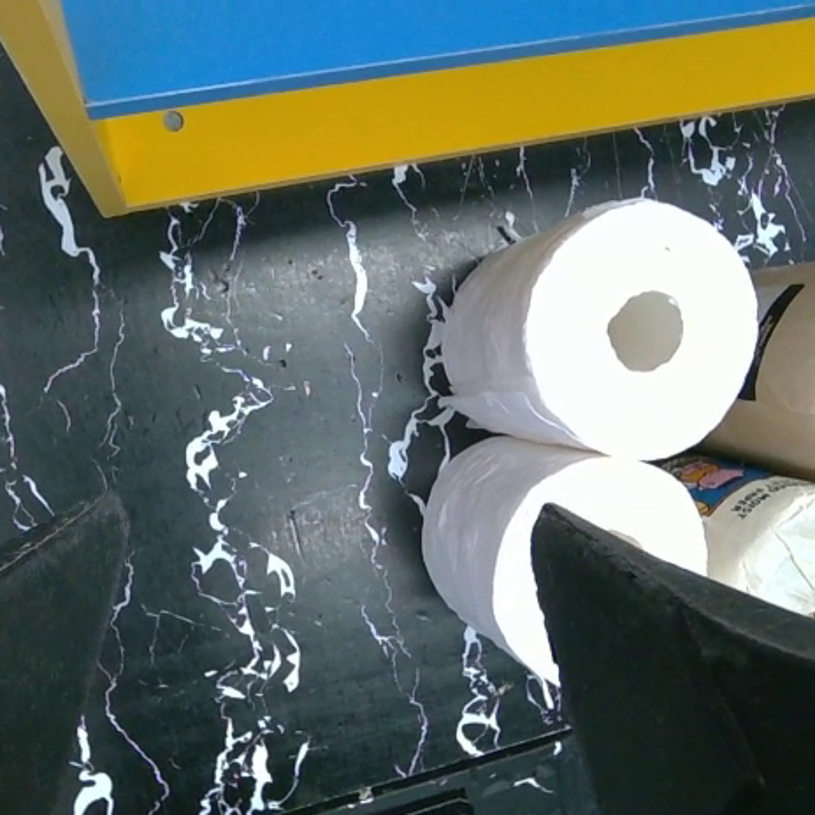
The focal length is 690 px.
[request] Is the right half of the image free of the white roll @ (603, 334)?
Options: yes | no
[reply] no
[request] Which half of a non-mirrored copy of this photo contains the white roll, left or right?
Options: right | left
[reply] right
